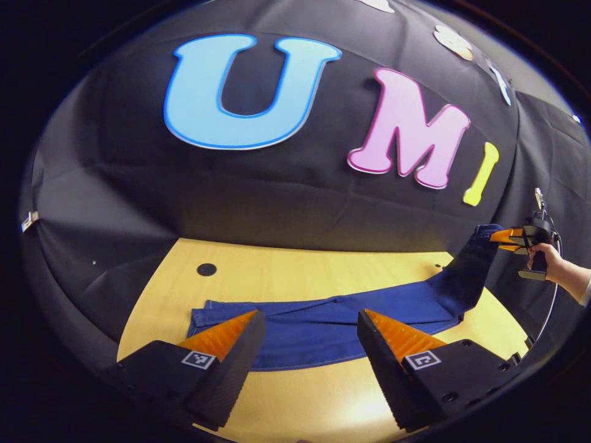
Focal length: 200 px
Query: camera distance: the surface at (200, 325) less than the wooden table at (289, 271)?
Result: Yes.
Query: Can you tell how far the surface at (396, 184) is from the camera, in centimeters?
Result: 43.5 cm.
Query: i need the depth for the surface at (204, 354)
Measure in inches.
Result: 2.7 in.
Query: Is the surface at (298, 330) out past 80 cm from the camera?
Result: No.
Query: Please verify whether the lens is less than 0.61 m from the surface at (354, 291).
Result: Yes.
